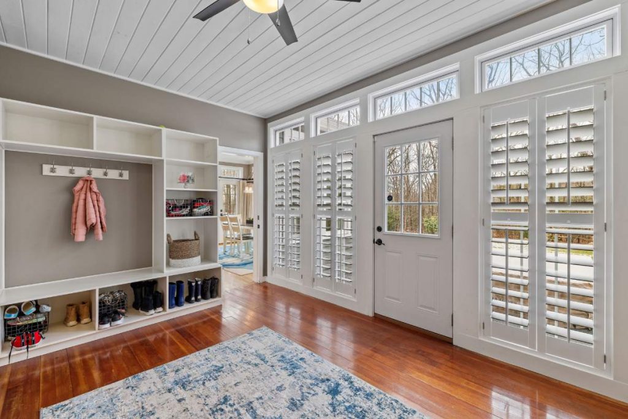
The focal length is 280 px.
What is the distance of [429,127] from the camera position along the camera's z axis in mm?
2807

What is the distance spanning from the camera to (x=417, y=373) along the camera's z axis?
2.17 meters

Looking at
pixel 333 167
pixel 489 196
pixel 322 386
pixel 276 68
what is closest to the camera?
pixel 322 386

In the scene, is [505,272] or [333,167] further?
[333,167]

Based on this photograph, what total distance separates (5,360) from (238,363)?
75.2 inches

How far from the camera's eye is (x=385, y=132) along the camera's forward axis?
10.3 ft

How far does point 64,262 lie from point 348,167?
330 centimetres

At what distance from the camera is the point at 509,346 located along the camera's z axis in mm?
2293

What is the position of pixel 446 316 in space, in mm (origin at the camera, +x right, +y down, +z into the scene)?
(1287, 1034, 2695)

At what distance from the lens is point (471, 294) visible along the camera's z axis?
2504 millimetres

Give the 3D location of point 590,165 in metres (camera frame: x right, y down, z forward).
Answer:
(1.94, -0.30, 1.95)

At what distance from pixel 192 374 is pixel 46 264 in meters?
2.01

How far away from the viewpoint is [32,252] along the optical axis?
2742 millimetres

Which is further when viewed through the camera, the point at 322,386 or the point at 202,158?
the point at 202,158

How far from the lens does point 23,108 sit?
2520 millimetres

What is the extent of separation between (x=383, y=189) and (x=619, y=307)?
2027 mm

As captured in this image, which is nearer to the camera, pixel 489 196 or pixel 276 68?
pixel 489 196

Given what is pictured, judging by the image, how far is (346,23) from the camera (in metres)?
2.27

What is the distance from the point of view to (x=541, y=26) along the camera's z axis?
2.10 metres

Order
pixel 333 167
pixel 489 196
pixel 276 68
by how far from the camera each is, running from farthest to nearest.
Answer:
pixel 333 167 > pixel 276 68 > pixel 489 196

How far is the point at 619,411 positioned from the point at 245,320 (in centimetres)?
308

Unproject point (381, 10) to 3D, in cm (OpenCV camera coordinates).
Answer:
(51, -151, 211)

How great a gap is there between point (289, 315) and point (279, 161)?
2350 millimetres
